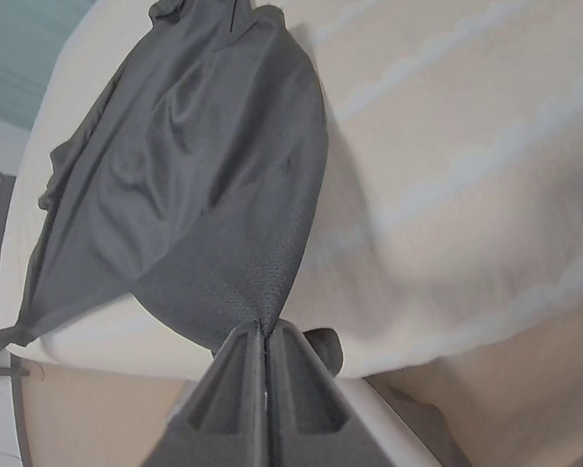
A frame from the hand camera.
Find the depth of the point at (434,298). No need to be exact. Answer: Roughly 14 cm
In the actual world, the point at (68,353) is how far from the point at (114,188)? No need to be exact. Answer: Roughly 27 cm
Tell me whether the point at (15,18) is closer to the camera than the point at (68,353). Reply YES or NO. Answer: NO
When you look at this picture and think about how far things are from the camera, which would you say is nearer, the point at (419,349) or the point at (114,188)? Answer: The point at (419,349)
